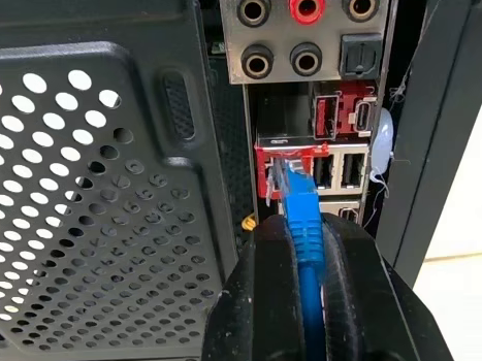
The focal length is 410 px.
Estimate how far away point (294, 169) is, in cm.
11.0
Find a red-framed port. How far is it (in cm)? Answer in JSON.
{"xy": [262, 172], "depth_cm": 11.9}
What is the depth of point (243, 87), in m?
0.101
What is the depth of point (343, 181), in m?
0.125
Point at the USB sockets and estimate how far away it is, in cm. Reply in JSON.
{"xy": [349, 168], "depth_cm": 12.0}
